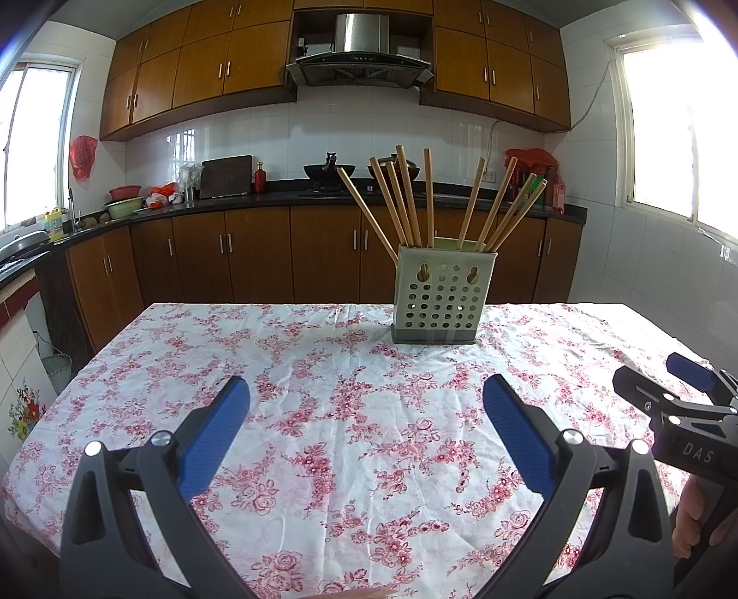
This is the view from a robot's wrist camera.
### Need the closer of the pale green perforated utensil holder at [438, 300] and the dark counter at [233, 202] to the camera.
pale green perforated utensil holder

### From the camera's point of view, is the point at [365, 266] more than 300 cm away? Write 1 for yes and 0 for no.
0

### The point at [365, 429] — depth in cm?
25.8

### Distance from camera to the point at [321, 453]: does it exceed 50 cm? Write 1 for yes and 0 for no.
0

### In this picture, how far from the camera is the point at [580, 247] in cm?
159.4

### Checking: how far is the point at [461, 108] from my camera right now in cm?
164.7

